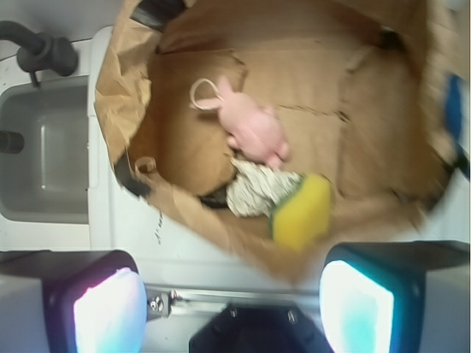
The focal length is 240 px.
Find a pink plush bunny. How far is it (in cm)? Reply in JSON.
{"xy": [252, 125], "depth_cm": 20.9}
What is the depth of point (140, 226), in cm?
27.1
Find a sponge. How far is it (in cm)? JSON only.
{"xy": [299, 218], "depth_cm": 17.3}
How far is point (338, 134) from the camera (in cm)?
23.8
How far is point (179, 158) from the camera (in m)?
0.26
